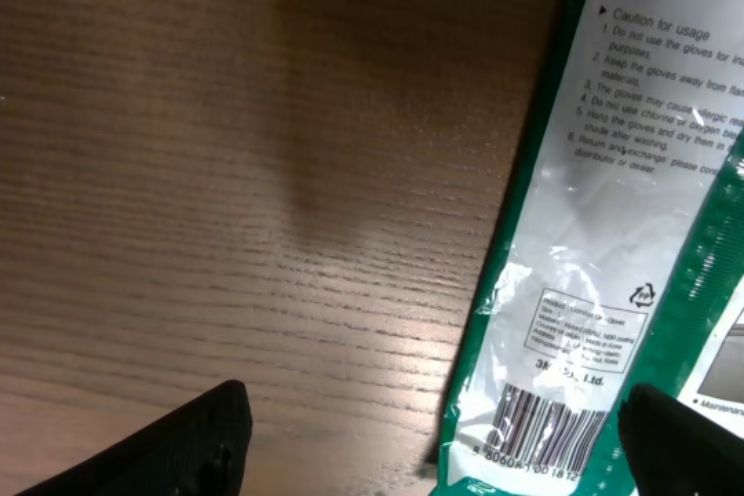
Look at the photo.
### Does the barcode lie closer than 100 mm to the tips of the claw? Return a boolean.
True

